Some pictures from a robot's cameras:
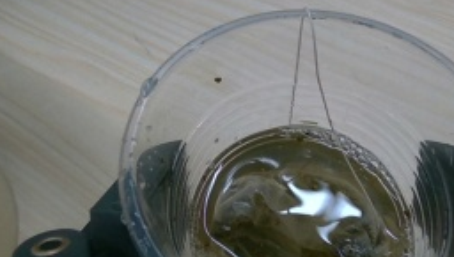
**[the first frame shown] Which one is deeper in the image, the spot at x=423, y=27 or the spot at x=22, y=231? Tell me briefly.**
Farther: the spot at x=423, y=27

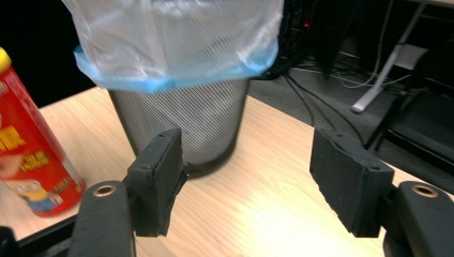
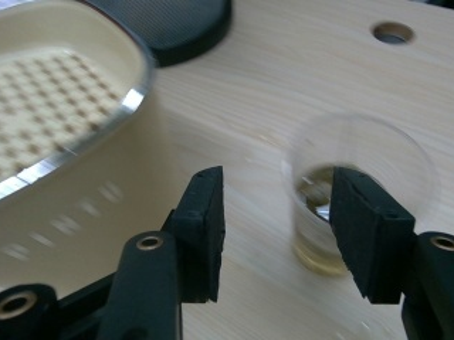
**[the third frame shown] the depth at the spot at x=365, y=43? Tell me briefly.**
The spot at x=365, y=43 sits about 13.5 inches away.

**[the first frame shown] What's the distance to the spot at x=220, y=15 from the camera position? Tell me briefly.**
Roughly 9.2 inches from the viewpoint.

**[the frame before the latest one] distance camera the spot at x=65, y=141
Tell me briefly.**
Estimated at 16.3 inches.

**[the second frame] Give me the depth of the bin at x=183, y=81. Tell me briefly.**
8.6 inches from the camera.

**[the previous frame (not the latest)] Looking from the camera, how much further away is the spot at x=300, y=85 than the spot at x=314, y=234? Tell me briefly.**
Depth difference is 59.9 inches.

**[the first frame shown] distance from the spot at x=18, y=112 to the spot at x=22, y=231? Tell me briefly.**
2.5 inches or so.

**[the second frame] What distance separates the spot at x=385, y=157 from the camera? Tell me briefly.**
It's about 49.8 inches away.

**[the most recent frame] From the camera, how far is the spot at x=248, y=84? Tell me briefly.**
Depth: 12.7 inches.

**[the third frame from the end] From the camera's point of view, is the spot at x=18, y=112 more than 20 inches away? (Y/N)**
N

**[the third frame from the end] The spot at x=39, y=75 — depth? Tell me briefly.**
Roughly 8.4 inches.

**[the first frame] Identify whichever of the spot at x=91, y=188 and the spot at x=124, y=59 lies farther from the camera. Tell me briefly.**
I think the spot at x=124, y=59.

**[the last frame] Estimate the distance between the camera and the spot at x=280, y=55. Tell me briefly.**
Depth: 13.6 inches.

